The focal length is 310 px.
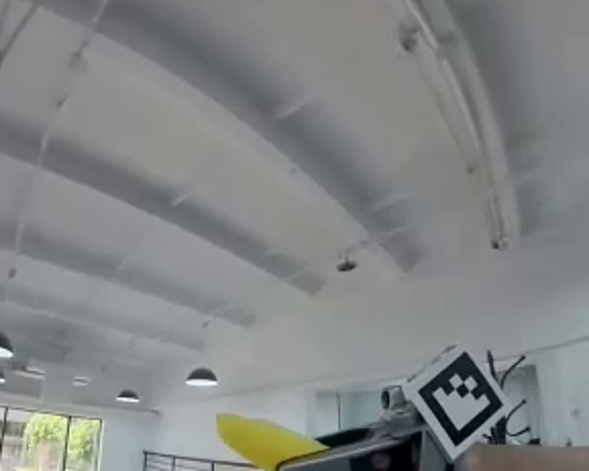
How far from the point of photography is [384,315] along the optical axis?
460.6 centimetres

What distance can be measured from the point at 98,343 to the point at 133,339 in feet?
2.69

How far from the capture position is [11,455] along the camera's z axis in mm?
3313

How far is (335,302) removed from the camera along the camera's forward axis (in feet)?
16.71

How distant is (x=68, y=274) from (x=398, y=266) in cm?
458.8

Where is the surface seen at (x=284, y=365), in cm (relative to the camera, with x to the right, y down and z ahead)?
(-8.8, 214.1, 493.8)

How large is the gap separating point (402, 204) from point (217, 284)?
2843 mm

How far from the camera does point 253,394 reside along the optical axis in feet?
16.25

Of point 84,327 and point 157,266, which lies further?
point 84,327

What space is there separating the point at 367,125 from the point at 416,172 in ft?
2.58

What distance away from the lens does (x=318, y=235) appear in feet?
13.55

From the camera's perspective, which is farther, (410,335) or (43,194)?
(410,335)

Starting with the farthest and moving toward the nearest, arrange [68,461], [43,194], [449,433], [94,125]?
[68,461], [43,194], [94,125], [449,433]

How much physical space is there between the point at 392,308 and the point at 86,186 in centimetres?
421.0

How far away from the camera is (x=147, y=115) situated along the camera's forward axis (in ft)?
8.10

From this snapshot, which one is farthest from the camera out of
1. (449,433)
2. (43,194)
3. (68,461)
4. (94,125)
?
(68,461)

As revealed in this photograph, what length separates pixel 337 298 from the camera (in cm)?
510.7

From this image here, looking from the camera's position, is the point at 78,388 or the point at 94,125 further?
the point at 78,388

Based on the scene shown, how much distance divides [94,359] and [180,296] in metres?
2.72

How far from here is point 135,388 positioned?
5.31m

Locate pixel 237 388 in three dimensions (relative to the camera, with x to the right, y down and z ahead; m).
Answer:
(-0.928, 2.738, 5.090)

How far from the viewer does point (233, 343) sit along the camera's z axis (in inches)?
222.72

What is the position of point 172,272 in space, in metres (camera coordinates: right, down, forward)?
(-1.775, 0.481, 4.346)
